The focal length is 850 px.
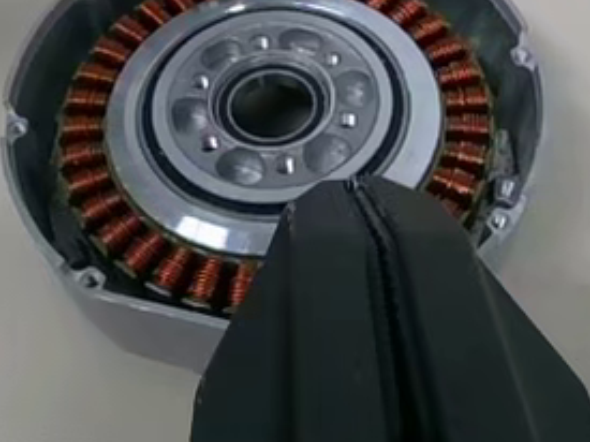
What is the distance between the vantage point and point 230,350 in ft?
0.236

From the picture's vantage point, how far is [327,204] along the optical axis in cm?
8.7

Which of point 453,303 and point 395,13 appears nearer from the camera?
point 453,303

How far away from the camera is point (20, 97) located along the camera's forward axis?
0.148 m

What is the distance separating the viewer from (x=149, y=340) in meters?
0.143

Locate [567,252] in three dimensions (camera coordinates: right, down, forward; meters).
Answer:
(0.049, 0.005, 0.157)

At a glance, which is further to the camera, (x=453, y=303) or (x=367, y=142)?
(x=367, y=142)

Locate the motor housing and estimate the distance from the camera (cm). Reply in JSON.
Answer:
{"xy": [275, 127], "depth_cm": 15.1}

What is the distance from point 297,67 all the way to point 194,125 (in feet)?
0.072

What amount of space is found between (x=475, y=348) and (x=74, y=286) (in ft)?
0.262

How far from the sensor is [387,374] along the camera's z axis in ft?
0.221

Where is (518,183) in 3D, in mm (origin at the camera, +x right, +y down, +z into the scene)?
(36, -6, 141)

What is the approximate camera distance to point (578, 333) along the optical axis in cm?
14.9

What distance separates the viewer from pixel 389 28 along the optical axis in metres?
0.156

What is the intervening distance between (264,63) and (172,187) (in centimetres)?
3.0

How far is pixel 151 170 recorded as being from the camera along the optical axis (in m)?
0.143
